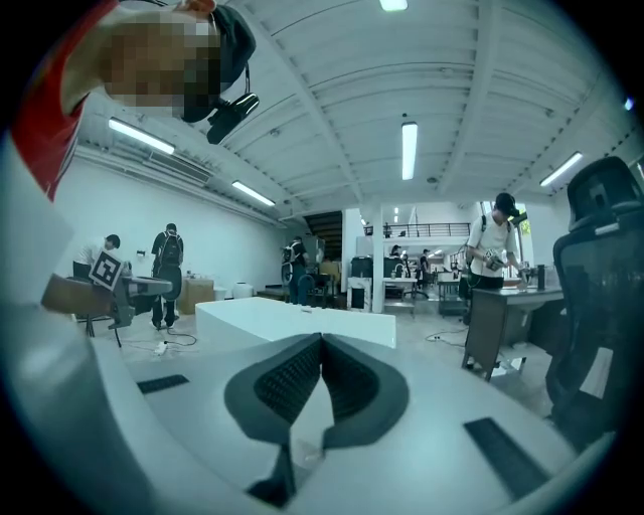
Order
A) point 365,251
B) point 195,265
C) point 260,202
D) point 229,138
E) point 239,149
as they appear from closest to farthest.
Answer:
point 229,138
point 239,149
point 195,265
point 260,202
point 365,251

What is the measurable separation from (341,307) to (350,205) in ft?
8.81

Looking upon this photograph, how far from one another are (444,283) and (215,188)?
5.85 m

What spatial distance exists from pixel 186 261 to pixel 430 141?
208.11 inches

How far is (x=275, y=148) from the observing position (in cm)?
219.2

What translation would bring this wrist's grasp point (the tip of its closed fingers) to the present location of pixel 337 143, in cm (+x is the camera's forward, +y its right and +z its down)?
(187.7, 21.0, -181.5)

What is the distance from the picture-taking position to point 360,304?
310.2cm

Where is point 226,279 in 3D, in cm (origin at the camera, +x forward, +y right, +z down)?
(375.5, -269.0, 56.6)

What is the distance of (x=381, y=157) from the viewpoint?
2.33 m

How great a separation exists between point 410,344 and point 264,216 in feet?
15.92

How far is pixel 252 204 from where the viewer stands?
4.21m

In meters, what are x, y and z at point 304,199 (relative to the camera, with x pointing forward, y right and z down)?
(4.176, -0.573, -1.700)

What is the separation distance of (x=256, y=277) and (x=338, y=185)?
3.74 m

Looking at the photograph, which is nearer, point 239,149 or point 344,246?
point 239,149

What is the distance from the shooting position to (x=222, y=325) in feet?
2.61

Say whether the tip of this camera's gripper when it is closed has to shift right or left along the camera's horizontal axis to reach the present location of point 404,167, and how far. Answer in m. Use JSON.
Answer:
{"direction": "right", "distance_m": 1.297}

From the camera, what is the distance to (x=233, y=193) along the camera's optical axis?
11.629ft

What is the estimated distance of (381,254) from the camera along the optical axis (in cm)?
346.1

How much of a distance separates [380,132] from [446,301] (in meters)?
3.62

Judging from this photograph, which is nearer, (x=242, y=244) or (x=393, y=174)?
(x=393, y=174)

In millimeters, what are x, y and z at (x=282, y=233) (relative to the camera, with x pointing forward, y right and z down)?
(5855, -1669, -986)

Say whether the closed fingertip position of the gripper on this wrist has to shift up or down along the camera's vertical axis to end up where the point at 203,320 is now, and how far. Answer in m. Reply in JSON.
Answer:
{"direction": "down", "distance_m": 0.415}

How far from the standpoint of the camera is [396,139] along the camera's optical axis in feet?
6.12

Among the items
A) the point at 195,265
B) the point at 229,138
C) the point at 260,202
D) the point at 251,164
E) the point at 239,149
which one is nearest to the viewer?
the point at 229,138

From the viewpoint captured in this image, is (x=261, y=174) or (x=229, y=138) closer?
(x=229, y=138)

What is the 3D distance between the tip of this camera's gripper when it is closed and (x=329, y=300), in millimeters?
3922

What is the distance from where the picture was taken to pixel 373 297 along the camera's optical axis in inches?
133.67
